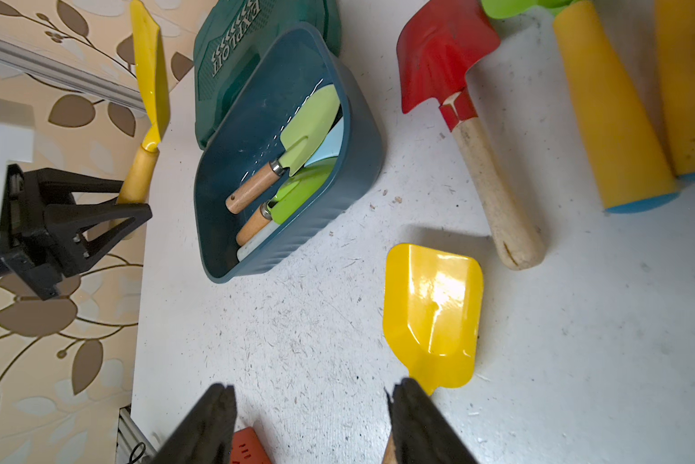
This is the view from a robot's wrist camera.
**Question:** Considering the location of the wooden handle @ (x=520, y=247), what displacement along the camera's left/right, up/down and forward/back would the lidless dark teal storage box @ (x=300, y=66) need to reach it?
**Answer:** 123 mm to the right, 155 mm down and 125 mm back.

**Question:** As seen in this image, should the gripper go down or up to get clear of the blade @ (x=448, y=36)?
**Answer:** Down.

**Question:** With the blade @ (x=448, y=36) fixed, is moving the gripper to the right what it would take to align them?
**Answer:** Yep.

